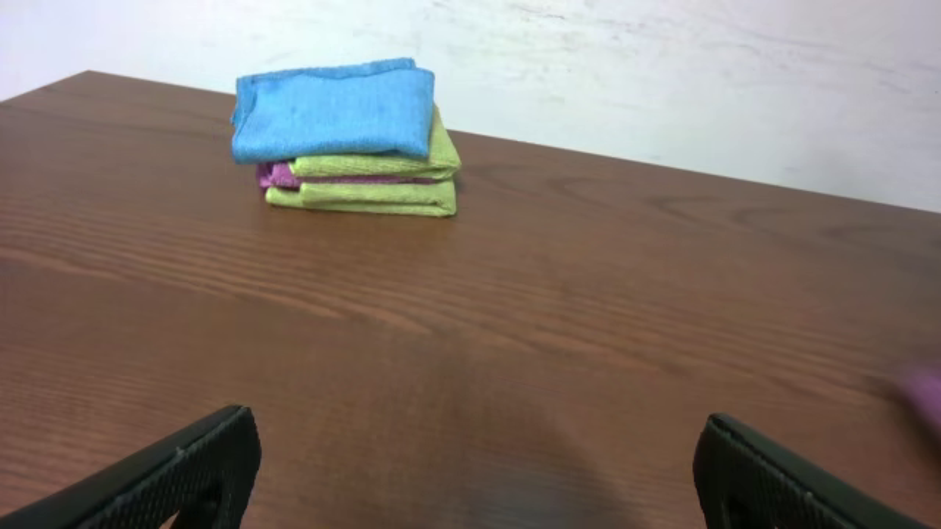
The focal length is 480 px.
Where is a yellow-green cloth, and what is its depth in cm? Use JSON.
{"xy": [403, 199], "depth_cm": 42.9}
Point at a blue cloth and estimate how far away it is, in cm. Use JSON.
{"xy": [344, 109], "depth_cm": 40.8}
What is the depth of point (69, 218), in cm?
37.9
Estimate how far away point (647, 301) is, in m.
0.39
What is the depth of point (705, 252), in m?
0.46
